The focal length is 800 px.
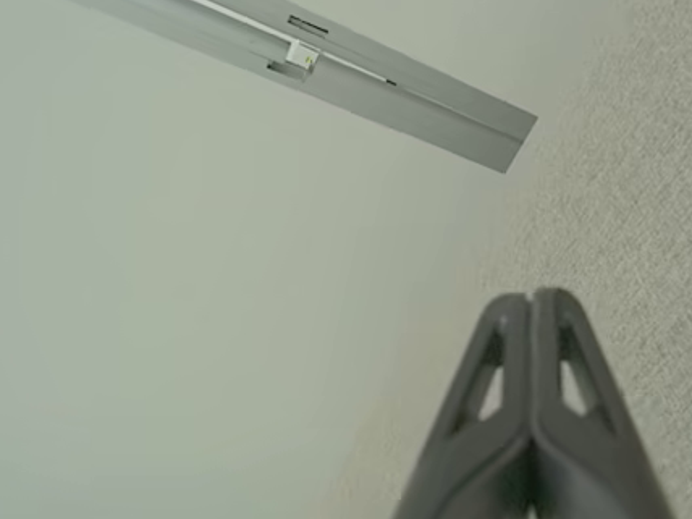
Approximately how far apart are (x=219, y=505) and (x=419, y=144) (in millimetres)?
620

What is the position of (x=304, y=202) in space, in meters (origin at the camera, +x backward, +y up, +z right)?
(-0.844, 0.058, -0.038)

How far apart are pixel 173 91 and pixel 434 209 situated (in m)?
0.274

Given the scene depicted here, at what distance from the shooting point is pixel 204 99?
2.553 ft

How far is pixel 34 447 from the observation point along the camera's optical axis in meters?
1.067

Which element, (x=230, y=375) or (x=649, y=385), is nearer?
(x=649, y=385)

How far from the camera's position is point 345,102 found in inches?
30.37

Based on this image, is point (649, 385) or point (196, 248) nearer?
point (649, 385)

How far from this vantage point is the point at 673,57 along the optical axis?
0.947 feet

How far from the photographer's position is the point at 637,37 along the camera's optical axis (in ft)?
1.082

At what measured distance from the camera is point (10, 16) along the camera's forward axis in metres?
0.731

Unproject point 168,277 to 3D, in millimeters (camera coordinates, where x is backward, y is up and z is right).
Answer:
(-909, -19, -182)

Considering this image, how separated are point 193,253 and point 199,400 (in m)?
0.223

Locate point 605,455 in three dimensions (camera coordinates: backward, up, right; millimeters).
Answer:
(-73, -19, 25)

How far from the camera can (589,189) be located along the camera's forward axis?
31.8 centimetres

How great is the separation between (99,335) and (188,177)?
23.9cm

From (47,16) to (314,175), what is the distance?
26.7cm

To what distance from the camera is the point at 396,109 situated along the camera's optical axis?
0.773 m

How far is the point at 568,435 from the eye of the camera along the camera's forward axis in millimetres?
76

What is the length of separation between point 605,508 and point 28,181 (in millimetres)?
834
